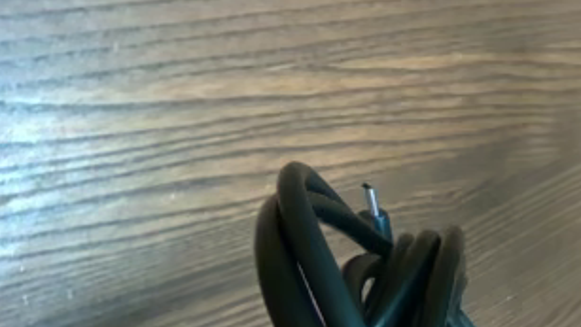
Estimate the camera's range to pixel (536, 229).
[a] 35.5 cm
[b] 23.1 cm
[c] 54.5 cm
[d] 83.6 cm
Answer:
[a]
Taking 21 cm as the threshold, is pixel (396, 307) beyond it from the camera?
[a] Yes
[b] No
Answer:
[b]
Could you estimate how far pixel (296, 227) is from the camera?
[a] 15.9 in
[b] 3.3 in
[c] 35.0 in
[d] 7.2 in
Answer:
[b]
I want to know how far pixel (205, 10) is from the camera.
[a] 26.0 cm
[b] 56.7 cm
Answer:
[a]
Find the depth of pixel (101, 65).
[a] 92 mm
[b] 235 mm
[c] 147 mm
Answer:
[b]
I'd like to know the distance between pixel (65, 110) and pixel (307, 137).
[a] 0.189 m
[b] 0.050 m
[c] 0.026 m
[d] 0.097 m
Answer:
[d]
